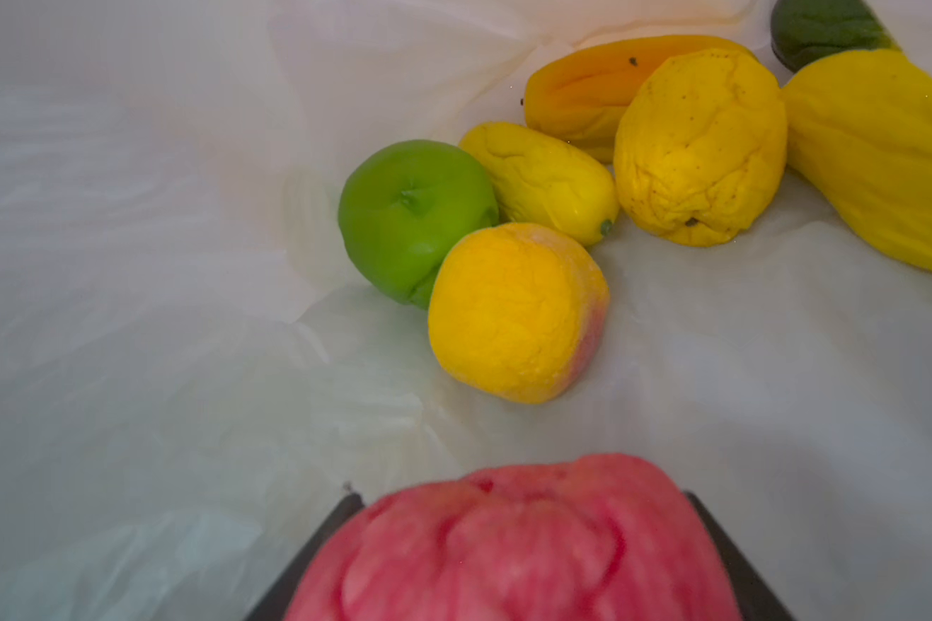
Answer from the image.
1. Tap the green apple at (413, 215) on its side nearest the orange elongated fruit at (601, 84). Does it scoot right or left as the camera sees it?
left
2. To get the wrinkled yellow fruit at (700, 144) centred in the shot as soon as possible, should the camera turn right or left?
right
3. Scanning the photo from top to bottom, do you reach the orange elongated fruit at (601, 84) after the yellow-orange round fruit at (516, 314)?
no
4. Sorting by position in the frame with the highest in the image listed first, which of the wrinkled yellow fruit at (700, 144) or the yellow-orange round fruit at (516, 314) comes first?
the wrinkled yellow fruit
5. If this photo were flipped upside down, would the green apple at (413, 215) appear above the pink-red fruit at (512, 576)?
no
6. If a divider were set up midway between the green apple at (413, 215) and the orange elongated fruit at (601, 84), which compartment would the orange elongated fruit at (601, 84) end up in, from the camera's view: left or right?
right
